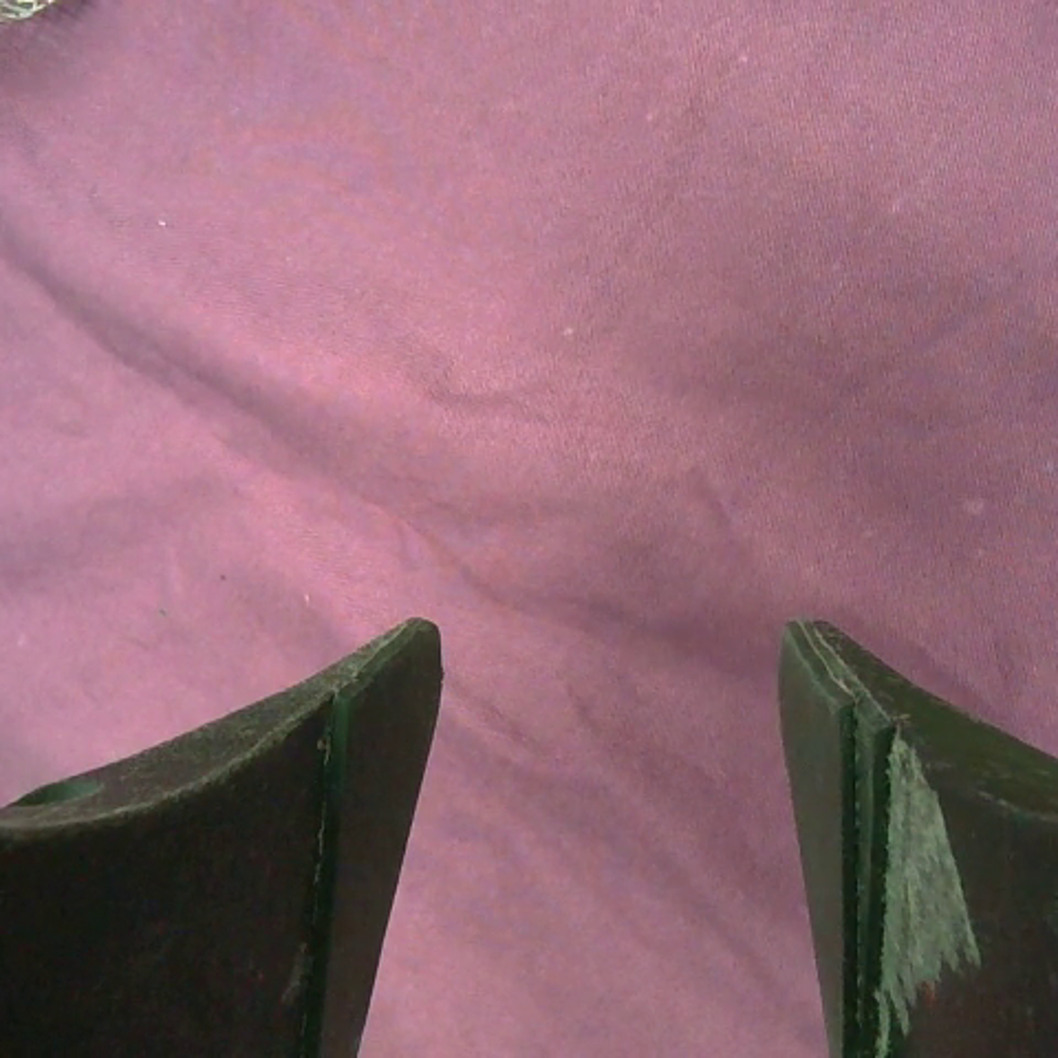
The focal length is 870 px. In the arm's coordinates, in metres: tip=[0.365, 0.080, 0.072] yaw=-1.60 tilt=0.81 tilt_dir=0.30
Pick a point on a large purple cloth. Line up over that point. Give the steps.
Large purple cloth: pixel (611, 340)
Where the gripper would land: (687, 583)
Error right in the image ≈ -0.018 m
Error up in the image ≈ 0.055 m
Image right, in the arm's axes = (cos(yaw), sin(yaw)) = (cos(-1.60), sin(-1.60)) = (-0.029, -1.000)
Image up, in the arm's axes = (-sin(yaw), cos(yaw)) = (1.000, -0.029)
Move = error right × image right + error up × image up = -0.018 × (-0.029, -1.000) + 0.055 × (1.000, -0.029) = (0.056, 0.016) m
Target = tip + move = (0.365, 0.080) + (0.056, 0.016) = (0.421, 0.096) m
Length of the move = √(0.056² + 0.016²) = 0.058 m
Lined up to begin with (within 0.02 m)? 0.058 ≥ 0.02, so no
